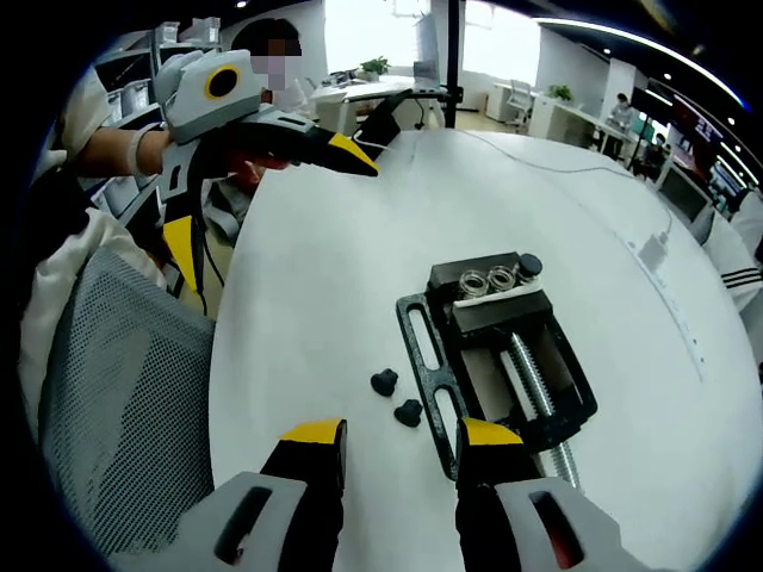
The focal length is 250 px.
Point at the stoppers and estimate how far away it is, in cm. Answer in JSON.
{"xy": [382, 381], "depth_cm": 16.9}
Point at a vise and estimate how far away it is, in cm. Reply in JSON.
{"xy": [419, 339], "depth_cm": 20.0}
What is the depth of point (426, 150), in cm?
44.0
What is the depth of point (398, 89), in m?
0.491
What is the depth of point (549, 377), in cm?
14.8
